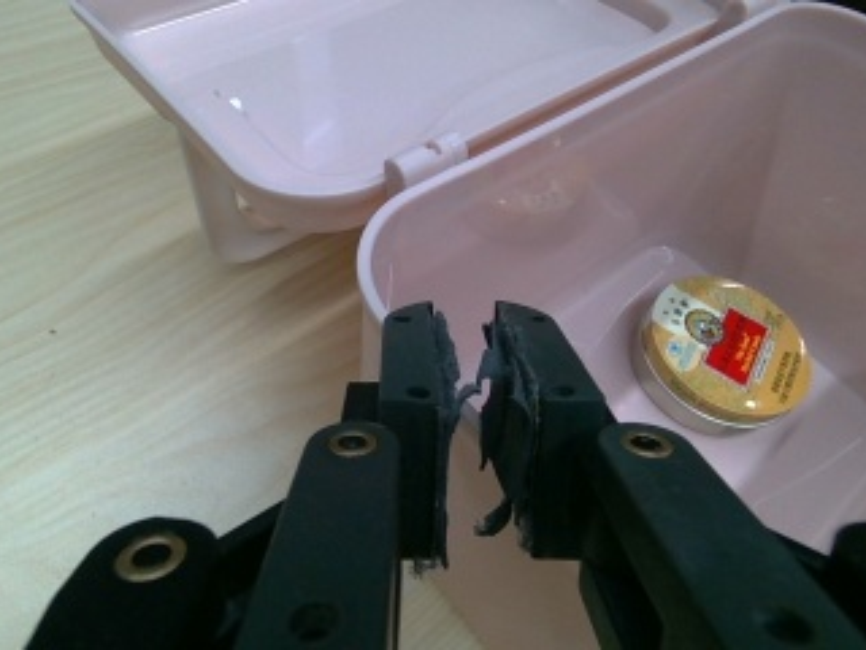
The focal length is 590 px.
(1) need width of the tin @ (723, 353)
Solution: Around 69 mm across.
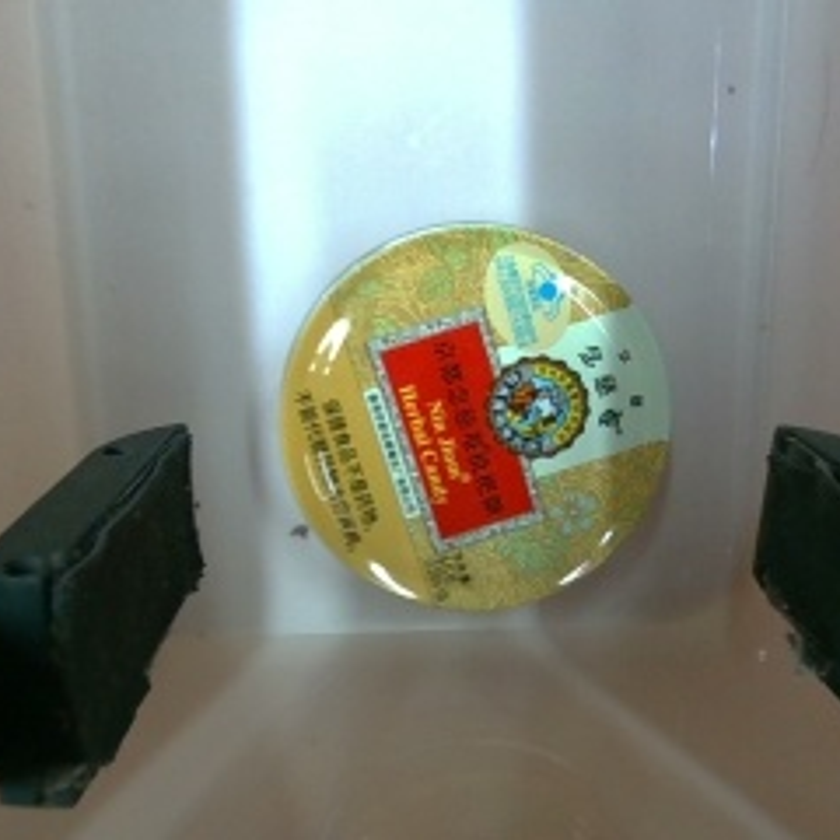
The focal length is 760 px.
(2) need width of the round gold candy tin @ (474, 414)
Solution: Around 68 mm across.
